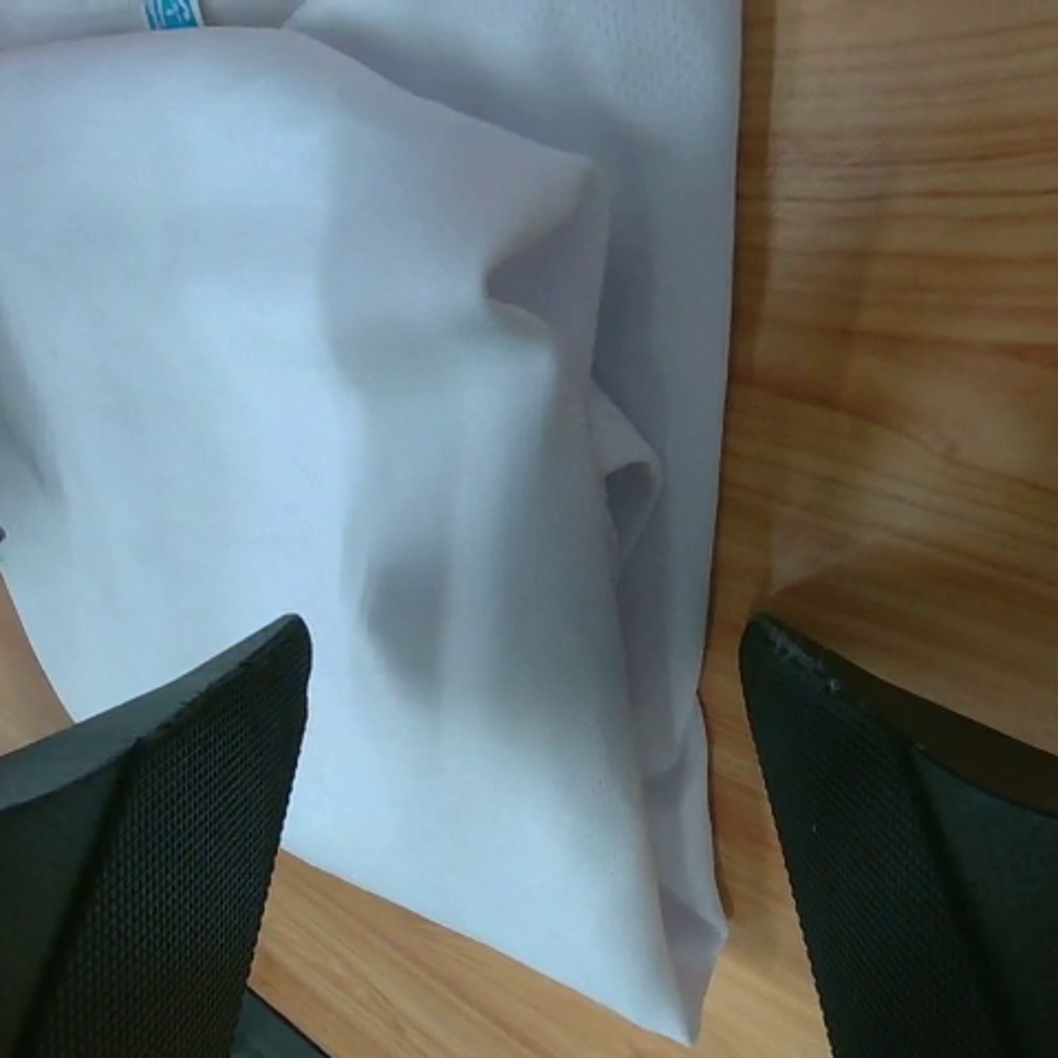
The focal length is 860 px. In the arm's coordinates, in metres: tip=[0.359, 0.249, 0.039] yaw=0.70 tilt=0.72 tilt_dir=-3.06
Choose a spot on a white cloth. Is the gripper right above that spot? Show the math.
White cloth: at (263, 340)
Where the gripper would land: (528, 641)
Error right in the picture: about -0.047 m
Error up in the picture: about 0.049 m
Picture right, in the arm's axes = (cos(yaw), sin(yaw)) = (cos(0.70), sin(0.70)) = (0.765, 0.644)
Picture up, in the arm's axes = (-sin(yaw), cos(yaw)) = (-0.644, 0.765)
Move = error right * picture right + error up * picture up = -0.047 * (0.765, 0.644) + 0.049 * (-0.644, 0.765) = (-0.068, 0.007) m
Goal = tip + move = (0.359, 0.249) + (-0.068, 0.007) = (0.291, 0.256) m
Length of the move = sqrt((-0.068)^2 + 0.007^2) = 0.068 m
Lined up (within 0.02 m)? 0.068 >= 0.02, so no
